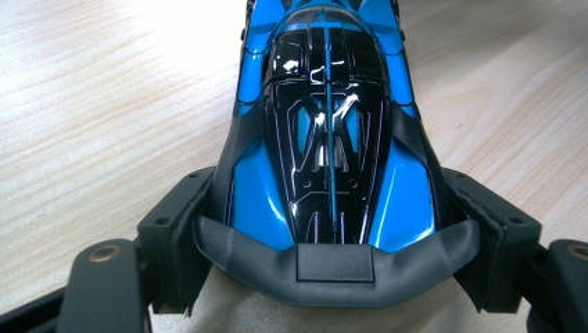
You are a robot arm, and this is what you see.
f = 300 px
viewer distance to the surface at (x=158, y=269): 6.3 cm
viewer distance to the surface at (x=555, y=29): 16.1 cm
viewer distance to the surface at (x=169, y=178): 11.5 cm
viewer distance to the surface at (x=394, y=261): 6.2 cm
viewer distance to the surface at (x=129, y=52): 15.1 cm
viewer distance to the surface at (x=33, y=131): 12.6 cm
